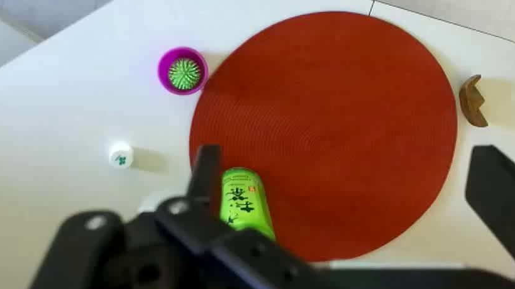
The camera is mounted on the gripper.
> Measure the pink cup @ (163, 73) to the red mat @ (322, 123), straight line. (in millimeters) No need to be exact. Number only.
216
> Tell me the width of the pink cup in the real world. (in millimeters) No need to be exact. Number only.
60
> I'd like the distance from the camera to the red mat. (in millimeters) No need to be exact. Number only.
612
